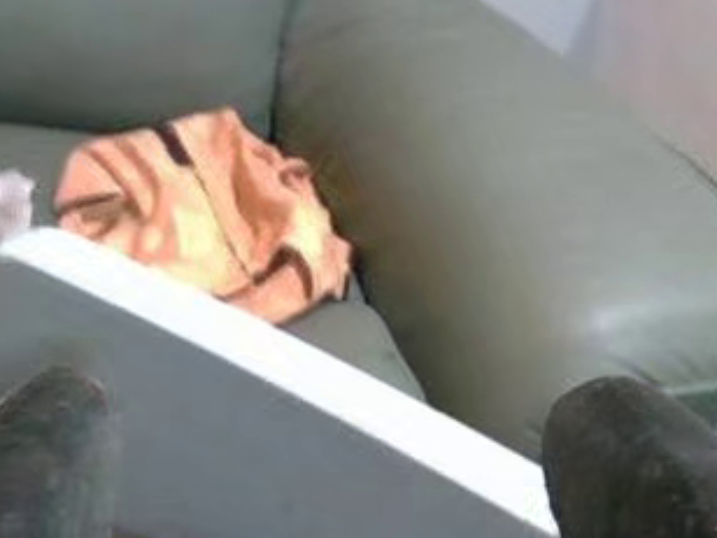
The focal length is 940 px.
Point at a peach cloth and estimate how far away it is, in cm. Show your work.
Pixel: (224, 213)
Edges: (89, 143), (348, 259)
Span in the image = √((348 - 89)² + (259 - 143)²) = 284 px
Actual span ≈ 23.5 cm
Distance from the camera = focal length · actual span / span in the image = 940 · 23.5 / 284 = 77.8 cm
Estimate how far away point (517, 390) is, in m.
0.597
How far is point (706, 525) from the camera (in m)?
0.069
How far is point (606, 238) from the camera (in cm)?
63.6
